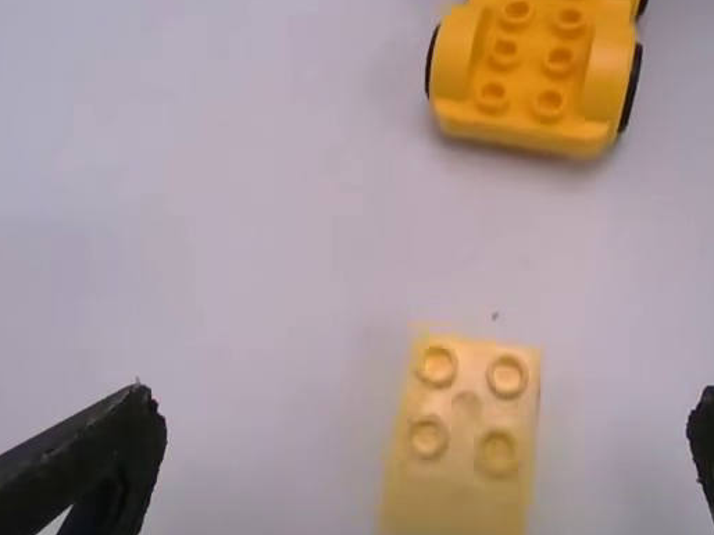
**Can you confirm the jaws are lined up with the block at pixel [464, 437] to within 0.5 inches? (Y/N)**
N.

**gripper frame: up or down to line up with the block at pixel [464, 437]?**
Down.

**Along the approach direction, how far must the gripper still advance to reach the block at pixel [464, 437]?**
Approx. 17 millimeters.

